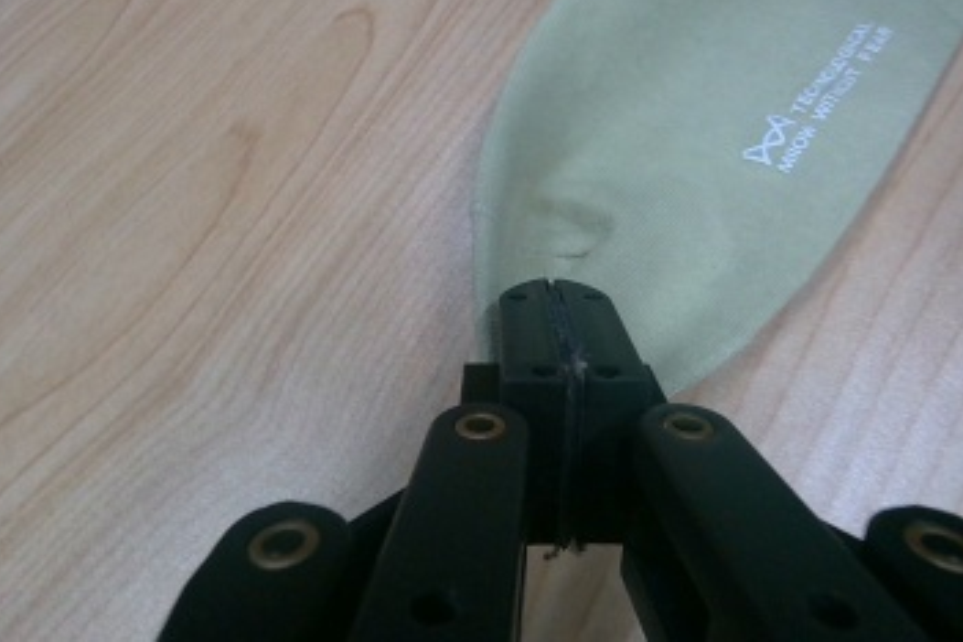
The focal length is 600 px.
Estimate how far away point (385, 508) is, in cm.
7.0
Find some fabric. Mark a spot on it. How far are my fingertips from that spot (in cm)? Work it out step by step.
Where the fingertips would meet: pixel (548, 347), depth ≈ 11.2 cm
Fabric: pixel (709, 108), depth ≈ 11.2 cm
Forward = object depth − fingertip depth = 11.2 − 11.2 = 0.0 cm
Right of the fingertips ≈ 3.1 cm
Down from the fingertips ≈ -4.5 cm
Distance = √(forward² + right² + down²) = √(0.0² + 3.1² + (-4.5)²) = 5.5 cm
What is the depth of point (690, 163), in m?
0.11
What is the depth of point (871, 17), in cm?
13.3
